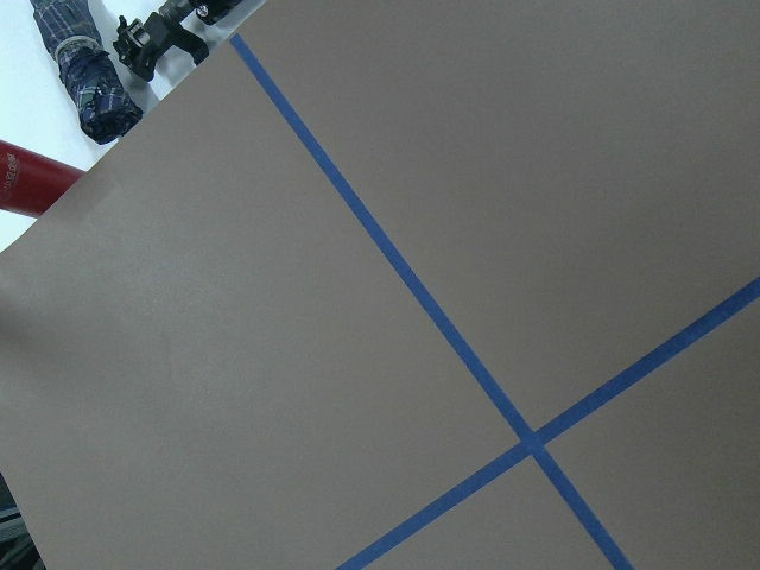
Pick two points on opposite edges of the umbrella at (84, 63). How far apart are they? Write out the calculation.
True size ~ 5.4 cm
Edge pixels: (59, 76), (106, 53)
Size in the image = sqrt((106 - 59)**2 + (76 - 53)**2) = 52 px
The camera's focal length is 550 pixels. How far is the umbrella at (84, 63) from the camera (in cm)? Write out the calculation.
Distance from the camera = focal length * true size / size in the image = 550 * 5.4 / 52 = 57.1 cm
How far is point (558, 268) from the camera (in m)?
0.374
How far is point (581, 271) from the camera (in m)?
0.370
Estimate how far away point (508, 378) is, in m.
0.377
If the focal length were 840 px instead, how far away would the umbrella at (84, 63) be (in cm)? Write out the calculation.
Distance from the camera = focal length * true size / size in the image = 840 * 5.4 / 52 = 87.2 cm
